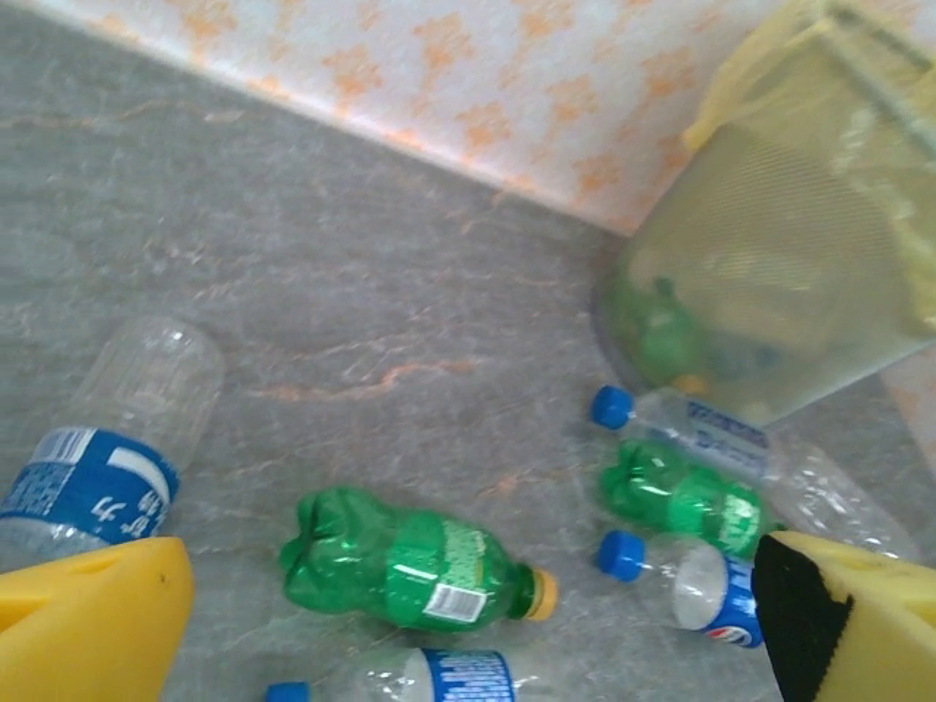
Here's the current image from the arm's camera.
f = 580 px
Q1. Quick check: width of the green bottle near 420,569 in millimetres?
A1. About 58mm

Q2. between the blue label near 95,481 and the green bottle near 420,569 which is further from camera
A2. The green bottle

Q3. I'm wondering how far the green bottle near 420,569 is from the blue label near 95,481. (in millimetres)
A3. About 152mm

